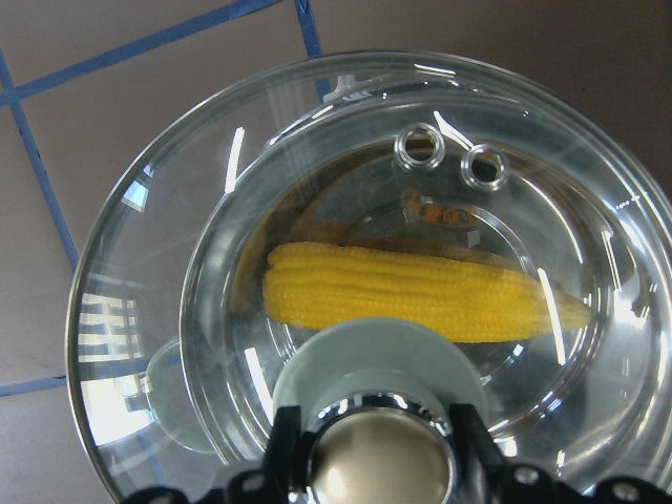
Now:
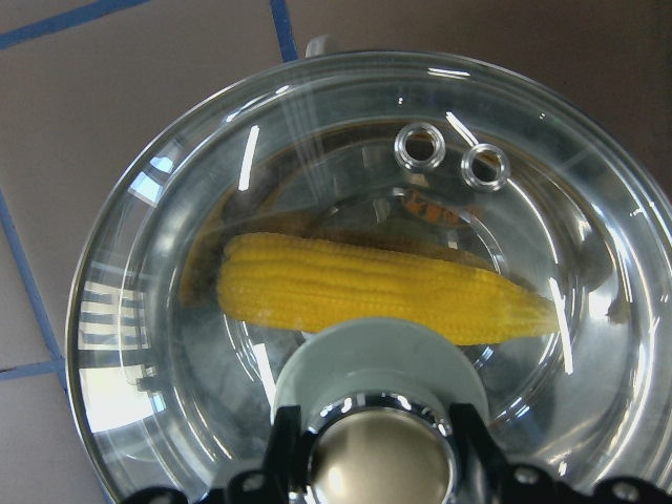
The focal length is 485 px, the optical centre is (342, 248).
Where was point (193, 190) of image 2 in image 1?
[239, 209]
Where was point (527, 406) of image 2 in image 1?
[559, 400]
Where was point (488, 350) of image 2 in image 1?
[519, 346]
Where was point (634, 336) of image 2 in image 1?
[656, 328]
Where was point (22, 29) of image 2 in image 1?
[78, 65]
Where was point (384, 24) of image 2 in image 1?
[408, 44]
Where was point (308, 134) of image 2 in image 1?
[342, 151]
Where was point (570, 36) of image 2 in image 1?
[586, 46]
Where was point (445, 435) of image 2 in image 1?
moved
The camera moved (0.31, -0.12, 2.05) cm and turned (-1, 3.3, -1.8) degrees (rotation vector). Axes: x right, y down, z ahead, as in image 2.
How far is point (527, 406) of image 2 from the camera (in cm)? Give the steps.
Same point in image 1: (559, 400)
Lens distortion: small
Without the rotation = (559, 400) rotated by (1, -3.3, 1.8) degrees = (521, 393)
Parallax in y = 393 − 406 = -13 px
Pixels from centre = 393 − 248 = 145 px
Depth = (focal length × move down − pixels from centre × move ahead) / parallax = (485 × (-0.12) − 145 × 2.05) / (-13) = (-58.2 − 297.25) / (-13) = -355.45 / (-13) = 27.3 cm
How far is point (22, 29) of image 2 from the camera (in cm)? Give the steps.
Same point in image 1: (78, 65)
Lens distortion: small
Without the rotation = (78, 65) rotated by (1, -3.3, 1.8) degrees = (45, 40)
Parallax in x = 45 − 22 = 23 px
Pixels from centre = 45 − 342 = -297 px
Depth = (focal length × move right − pixels from centre × move ahead) / parallax = (485 × 0.31 − (-297) × 2.05) / 23 = (150.35 − (-608.85)) / 23 = 759.2 / 23 = 33.0 cm
